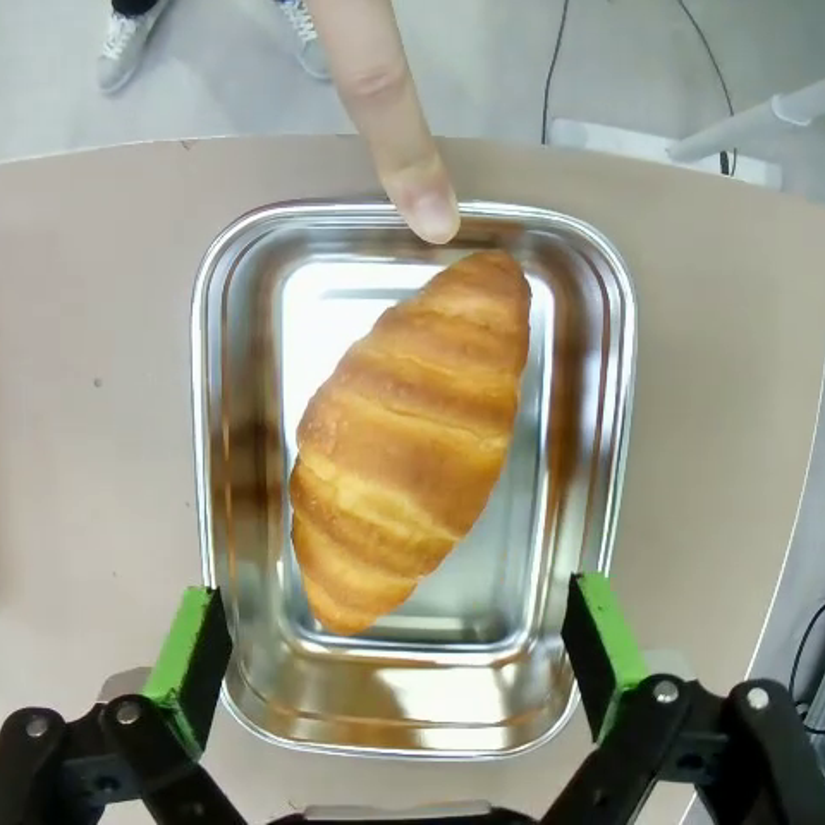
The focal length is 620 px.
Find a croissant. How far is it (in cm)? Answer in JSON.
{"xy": [409, 440], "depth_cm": 18.4}
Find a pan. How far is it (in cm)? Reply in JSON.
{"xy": [593, 518], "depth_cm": 18.5}
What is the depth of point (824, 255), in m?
0.201
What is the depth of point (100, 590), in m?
0.262
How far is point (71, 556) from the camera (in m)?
0.259
